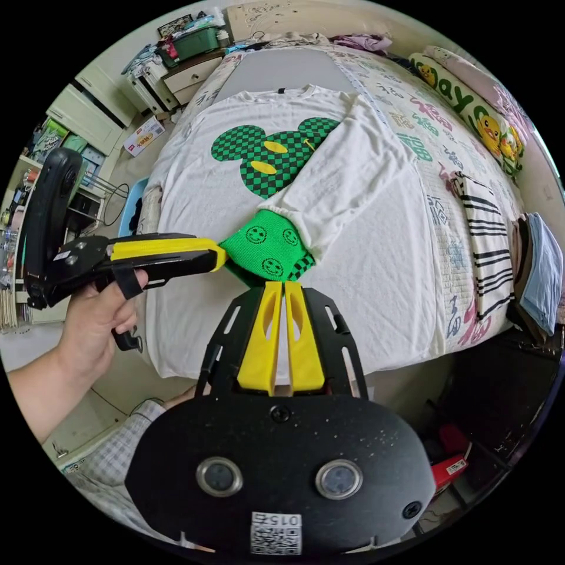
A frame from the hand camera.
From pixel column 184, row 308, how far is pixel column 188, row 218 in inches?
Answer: 7.1
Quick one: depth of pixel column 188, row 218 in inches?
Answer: 11.2
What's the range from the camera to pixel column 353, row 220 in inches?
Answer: 10.4
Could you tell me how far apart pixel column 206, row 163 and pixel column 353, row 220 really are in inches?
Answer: 13.3
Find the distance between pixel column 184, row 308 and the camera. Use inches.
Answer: 10.8
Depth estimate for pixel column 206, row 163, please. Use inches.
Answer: 11.4
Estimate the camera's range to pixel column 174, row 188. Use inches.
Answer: 11.5
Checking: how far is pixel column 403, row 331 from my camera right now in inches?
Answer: 9.9
